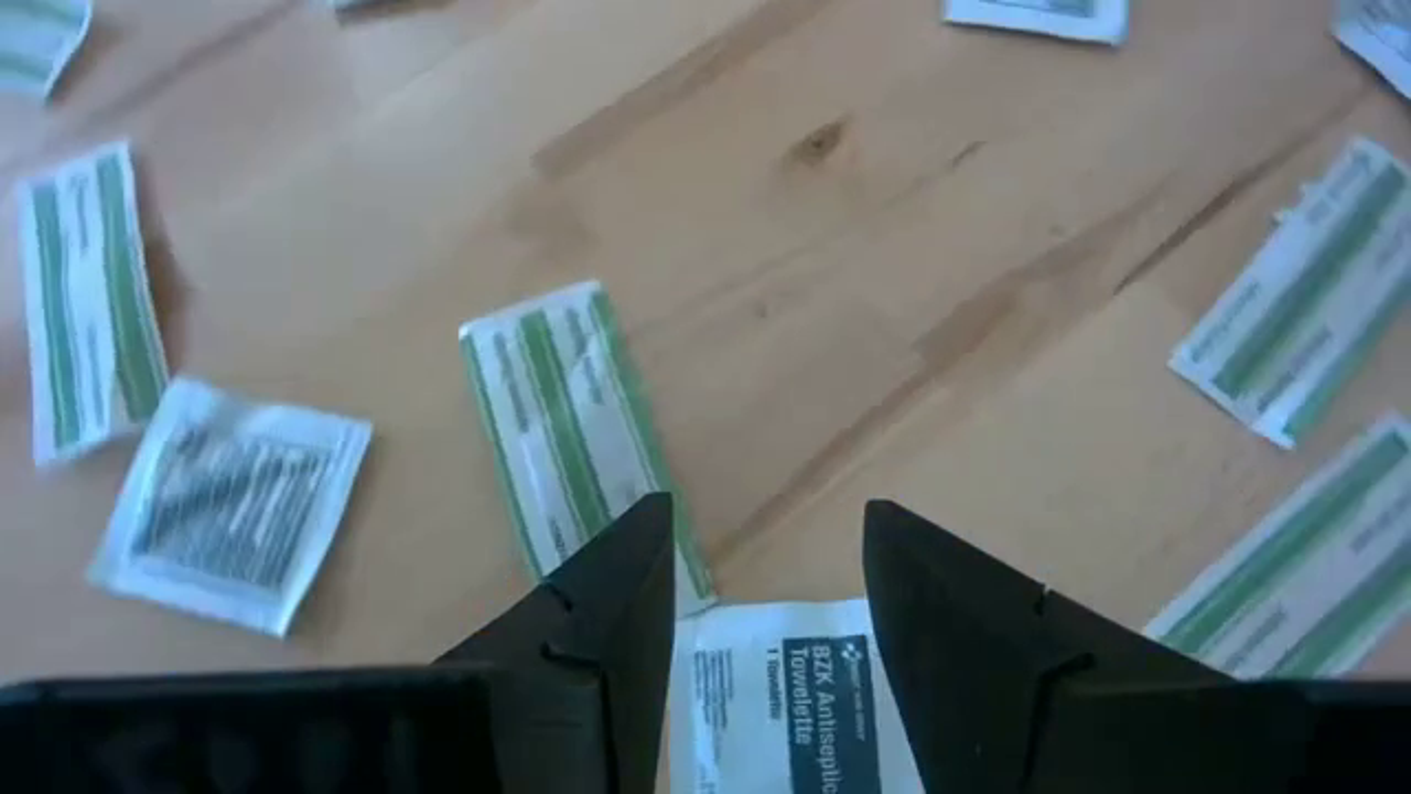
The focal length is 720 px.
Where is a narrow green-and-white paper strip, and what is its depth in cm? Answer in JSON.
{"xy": [95, 342], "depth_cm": 18.8}
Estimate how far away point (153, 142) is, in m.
0.21
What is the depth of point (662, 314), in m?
0.19
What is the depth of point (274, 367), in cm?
18.8
